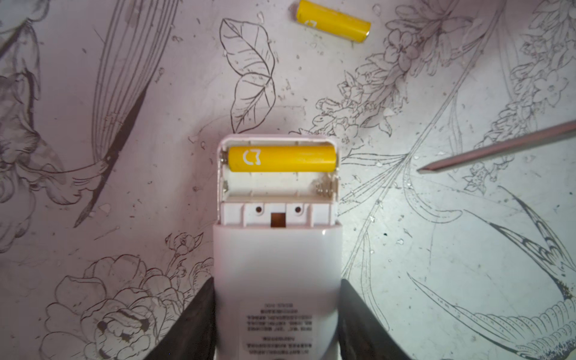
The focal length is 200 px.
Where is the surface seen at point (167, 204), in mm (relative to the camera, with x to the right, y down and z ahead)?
(-70, 17, 131)

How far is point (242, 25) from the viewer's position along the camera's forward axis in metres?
0.124

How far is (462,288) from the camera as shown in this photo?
0.443 feet

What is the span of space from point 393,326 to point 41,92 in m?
0.268

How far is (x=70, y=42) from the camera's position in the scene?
124 mm

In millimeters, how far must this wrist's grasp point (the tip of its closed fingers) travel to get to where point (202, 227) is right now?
64

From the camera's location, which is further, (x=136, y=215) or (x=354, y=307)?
(x=136, y=215)

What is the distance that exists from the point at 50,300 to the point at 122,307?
0.048 metres

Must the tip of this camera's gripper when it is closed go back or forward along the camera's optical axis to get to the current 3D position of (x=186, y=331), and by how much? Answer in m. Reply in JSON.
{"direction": "back", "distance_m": 0.030}

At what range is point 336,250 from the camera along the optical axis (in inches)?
3.21

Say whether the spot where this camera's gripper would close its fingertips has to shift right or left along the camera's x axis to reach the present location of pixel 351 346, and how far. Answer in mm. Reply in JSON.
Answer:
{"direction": "right", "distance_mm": 29}

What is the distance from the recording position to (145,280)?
0.135 meters

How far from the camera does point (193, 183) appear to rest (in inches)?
5.13

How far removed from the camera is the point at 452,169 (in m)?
0.124

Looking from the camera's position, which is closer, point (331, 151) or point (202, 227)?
point (331, 151)

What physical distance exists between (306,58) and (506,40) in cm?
12.3

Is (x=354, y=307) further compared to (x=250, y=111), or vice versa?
(x=250, y=111)

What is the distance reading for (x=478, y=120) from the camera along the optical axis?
127 millimetres

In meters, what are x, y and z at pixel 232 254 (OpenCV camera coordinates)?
(-0.017, 0.029, 0.079)

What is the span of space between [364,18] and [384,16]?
1.2 cm

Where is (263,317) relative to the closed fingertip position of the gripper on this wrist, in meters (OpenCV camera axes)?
(-0.004, 0.002, -0.013)

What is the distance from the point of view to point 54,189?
131 millimetres

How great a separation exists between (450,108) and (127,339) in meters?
0.255

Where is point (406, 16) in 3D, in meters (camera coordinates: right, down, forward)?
(0.079, -0.091, 0.123)

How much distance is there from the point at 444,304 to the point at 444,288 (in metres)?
0.011
